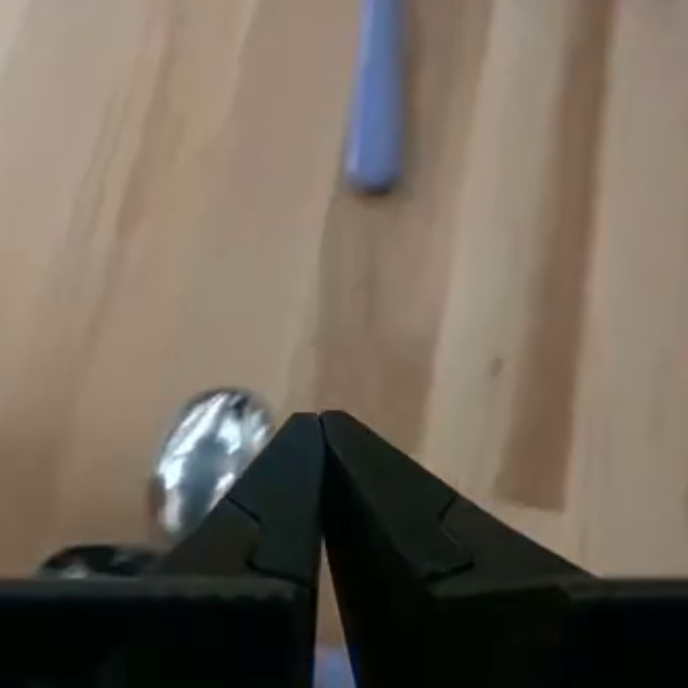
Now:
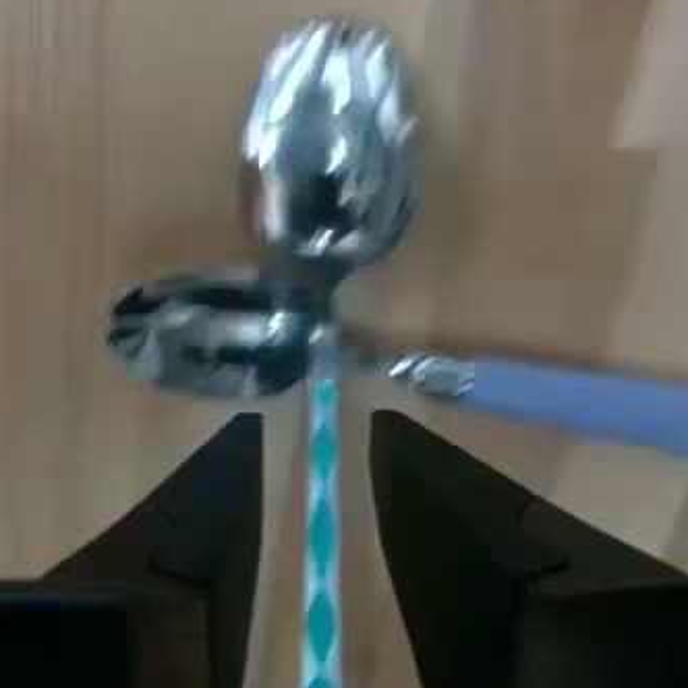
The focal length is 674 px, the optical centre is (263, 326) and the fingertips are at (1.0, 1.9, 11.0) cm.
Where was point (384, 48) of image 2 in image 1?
[259, 415]
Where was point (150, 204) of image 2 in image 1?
[83, 501]
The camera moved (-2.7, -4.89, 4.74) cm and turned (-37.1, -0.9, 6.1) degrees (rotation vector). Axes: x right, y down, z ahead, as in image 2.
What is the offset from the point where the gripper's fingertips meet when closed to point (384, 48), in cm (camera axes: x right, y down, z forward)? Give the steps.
In image 1: (259, 415)
Lens distortion: small
Without the rotation = (259, 415) rotated by (37.1, 0.9, -6.1) degrees = (255, -56)
Parallax in x = 255 - 384 = -129 px
Pixels from centre = 255 - 263 = -8 px
Depth = (focal length * move right - pixels from centre * move ahead) / parallax = (674 * (-2.7) - (-8) * 4.74) / (-129) = (-1819.8 - (-37.92)) / (-129) = -1781.88 / (-129) = 13.8 cm
Right of the camera = (x - centre x) * depth / focal length = (384 - 263) * 13.8 / 674 = 2.5 cm
Down from the camera = (y - centre y) * depth / focal length = (48 - 326) * 13.8 / 674 = -5.7 cm
From the fingertips = (right, down, depth) - fingertips = (2.5, -5.7, 13.8) - (1.0, 1.9, 11.0) = (1.5, -7.6, 2.8) cm
Would the fingertips close on that exact spot? no
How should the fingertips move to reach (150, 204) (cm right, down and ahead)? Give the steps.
In image 1: (83, 501)
Lens distortion: small
Without the rotation = (83, 501) rotated by (37.1, 0.9, -6.1) degrees = (84, 67)
Parallax in y = 67 - 204 = -137 px
Pixels from centre = 67 - 326 = -259 px
Depth = (focal length * move down - pixels from centre * move ahead) / parallax = (674 * (-4.89) - (-259) * 4.74) / (-137) = (-3295.86 - (-1227.66)) / (-137) = -2068.2 / (-137) = 15.1 cm
Right of the camera = (x - centre x) * depth / focal length = (150 - 263) * 15.1 / 674 = -2.5 cm
Down from the camera = (y - centre y) * depth / focal length = (204 - 326) * 15.1 / 674 = -2.7 cm
From the fingertips = (right, down, depth) - fingertips = (-2.5, -2.7, 15.1) - (1.0, 1.9, 11.0) = (-3.5, -4.6, 4.1) cm
Would the fingertips close on that exact spot? no
